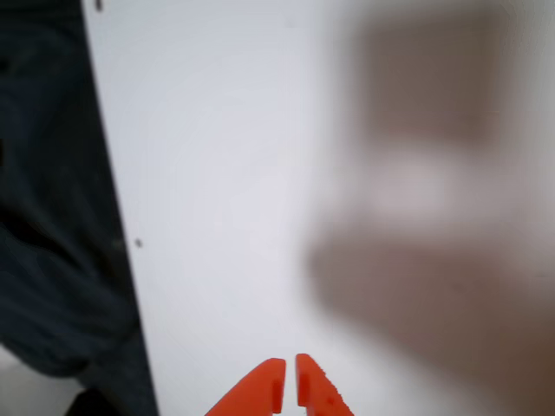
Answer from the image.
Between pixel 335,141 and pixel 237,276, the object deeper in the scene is pixel 237,276.
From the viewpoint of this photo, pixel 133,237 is 0.23 m away.
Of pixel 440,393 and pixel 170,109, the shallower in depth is pixel 440,393.
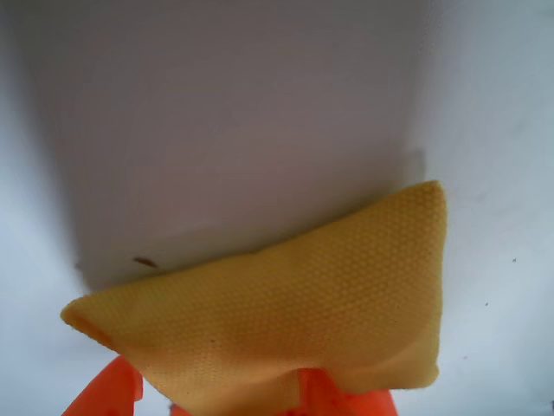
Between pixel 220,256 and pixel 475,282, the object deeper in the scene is pixel 475,282.
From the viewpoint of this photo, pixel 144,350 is 0.06 m away.
